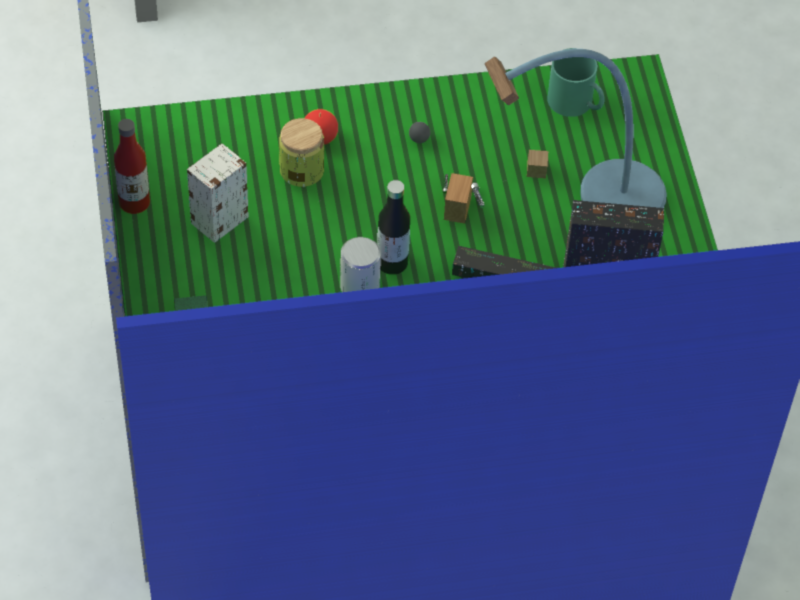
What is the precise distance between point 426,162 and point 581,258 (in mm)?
427

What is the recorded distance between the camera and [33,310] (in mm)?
5125

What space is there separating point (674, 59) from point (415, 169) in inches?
54.84

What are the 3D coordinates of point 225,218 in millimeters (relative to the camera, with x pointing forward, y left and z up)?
(4300, 332, 155)

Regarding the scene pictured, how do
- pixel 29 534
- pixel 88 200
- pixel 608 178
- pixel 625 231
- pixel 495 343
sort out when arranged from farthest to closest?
pixel 88 200 → pixel 29 534 → pixel 608 178 → pixel 625 231 → pixel 495 343

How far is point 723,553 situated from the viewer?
4.434 m

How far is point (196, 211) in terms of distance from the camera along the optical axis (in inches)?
169.28

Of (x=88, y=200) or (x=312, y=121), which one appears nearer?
(x=312, y=121)

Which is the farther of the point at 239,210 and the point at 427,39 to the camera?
the point at 427,39

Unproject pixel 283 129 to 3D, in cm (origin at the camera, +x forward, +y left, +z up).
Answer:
(434.7, 22.4, 32.8)

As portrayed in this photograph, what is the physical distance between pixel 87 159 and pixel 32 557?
1080mm

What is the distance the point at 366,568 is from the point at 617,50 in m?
1.889

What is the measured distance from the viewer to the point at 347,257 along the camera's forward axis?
4.179 m

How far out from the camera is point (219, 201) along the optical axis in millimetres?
4243

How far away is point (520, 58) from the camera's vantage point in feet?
18.420

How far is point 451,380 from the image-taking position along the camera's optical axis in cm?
377.0

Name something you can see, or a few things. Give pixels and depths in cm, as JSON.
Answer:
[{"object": "jar", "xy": [301, 152], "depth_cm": 432.6}, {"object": "bottle", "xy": [131, 171], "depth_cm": 425.6}]

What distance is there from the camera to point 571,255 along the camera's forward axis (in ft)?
13.788
